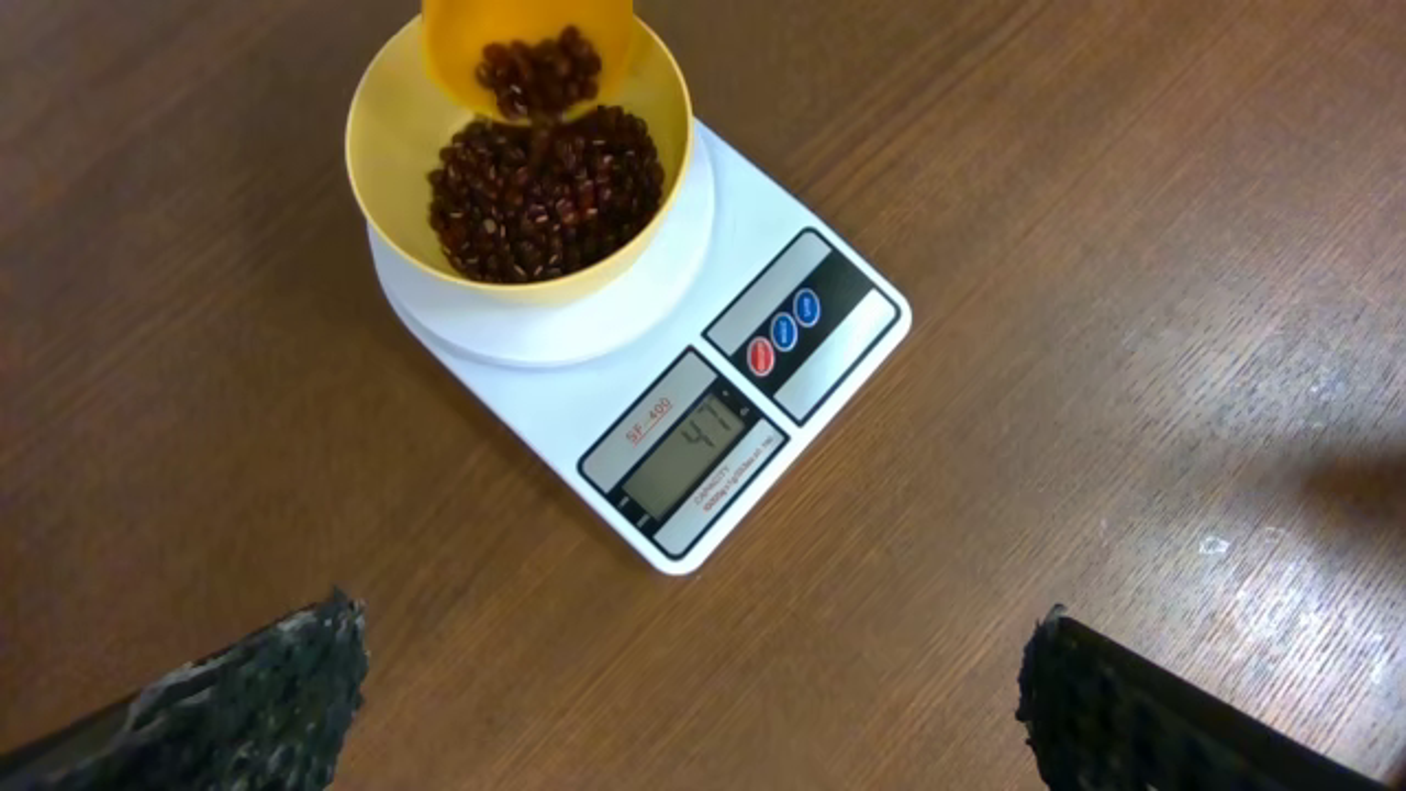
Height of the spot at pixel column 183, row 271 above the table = 0.0 inches
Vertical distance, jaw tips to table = 7.9 inches
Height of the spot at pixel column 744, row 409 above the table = 0.7 inches
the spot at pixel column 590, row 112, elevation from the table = 1.8 inches
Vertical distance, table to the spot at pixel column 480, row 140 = 1.9 inches
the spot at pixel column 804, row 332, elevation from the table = 0.7 inches
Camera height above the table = 11.8 inches
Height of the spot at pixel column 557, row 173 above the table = 2.1 inches
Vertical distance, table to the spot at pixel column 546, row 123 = 2.1 inches
